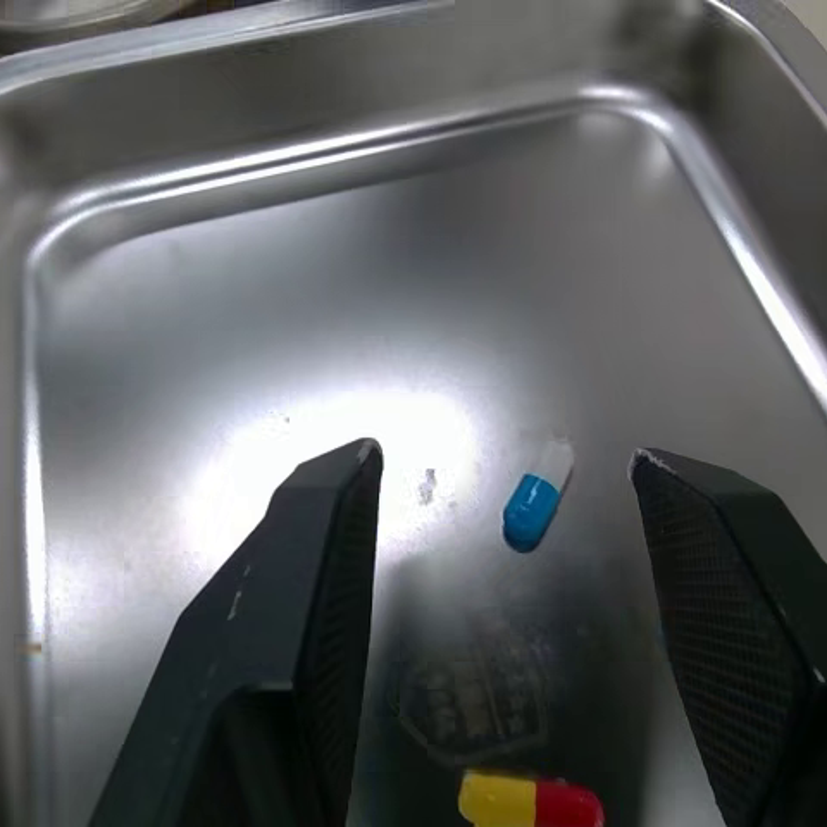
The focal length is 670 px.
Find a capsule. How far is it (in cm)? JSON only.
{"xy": [491, 800], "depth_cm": 10.1}
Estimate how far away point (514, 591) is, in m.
0.121
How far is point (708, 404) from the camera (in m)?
0.138
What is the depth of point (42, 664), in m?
0.110
